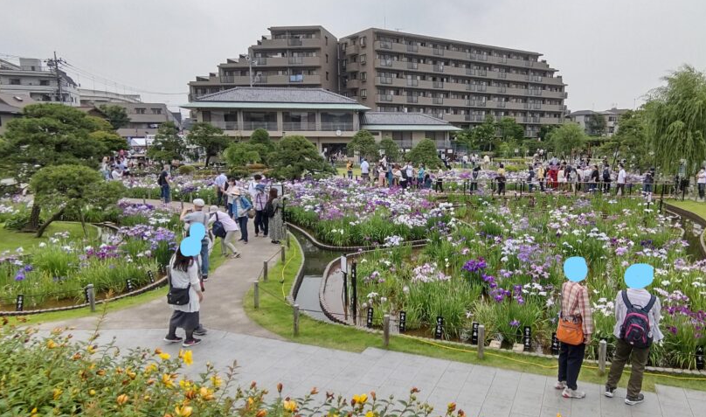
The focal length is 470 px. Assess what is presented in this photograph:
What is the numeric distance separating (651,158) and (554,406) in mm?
22174

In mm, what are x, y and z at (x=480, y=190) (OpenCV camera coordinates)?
(6253, -893, 22599)

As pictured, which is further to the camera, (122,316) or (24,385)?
(122,316)

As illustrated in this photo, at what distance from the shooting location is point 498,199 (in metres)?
19.6

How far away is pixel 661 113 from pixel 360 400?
2366 cm

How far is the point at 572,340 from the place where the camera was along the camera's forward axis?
5110mm

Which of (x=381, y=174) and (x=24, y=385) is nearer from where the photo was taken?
(x=24, y=385)

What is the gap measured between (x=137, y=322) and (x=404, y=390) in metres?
5.03

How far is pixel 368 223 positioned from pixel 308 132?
3379 centimetres

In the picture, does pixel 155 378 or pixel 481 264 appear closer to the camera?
pixel 155 378

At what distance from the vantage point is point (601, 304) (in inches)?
301

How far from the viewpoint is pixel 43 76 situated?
232 feet

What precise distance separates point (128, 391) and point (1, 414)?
706 mm

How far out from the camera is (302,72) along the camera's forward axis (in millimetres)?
58010

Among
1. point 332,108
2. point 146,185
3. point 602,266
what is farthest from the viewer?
point 332,108

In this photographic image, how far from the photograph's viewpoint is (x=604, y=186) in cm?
2219

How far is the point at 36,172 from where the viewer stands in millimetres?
13572

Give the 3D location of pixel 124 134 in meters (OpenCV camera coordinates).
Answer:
(-30.88, -10.02, 65.17)

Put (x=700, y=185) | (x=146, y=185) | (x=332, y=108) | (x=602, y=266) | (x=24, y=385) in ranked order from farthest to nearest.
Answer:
1. (x=332, y=108)
2. (x=146, y=185)
3. (x=700, y=185)
4. (x=602, y=266)
5. (x=24, y=385)

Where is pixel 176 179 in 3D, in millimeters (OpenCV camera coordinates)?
(-9909, -1601, 26800)

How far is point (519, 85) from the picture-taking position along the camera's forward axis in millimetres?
69689

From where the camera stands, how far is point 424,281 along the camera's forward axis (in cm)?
893

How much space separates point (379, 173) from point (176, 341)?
1817cm
